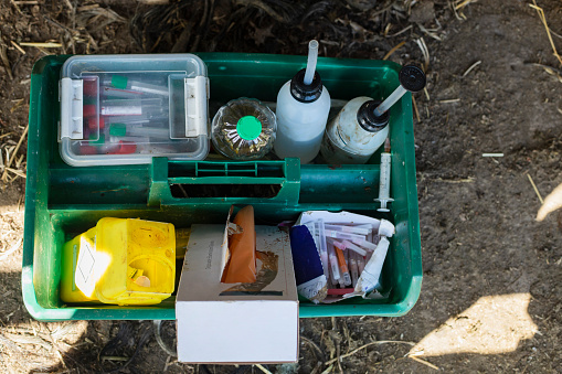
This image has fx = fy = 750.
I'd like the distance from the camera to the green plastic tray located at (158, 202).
about 76.1 centimeters
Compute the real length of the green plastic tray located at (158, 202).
about 39.9 centimeters
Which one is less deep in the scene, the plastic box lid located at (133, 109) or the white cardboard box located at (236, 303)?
the white cardboard box
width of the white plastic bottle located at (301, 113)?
about 5.0 centimeters
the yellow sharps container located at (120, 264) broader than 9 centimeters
yep
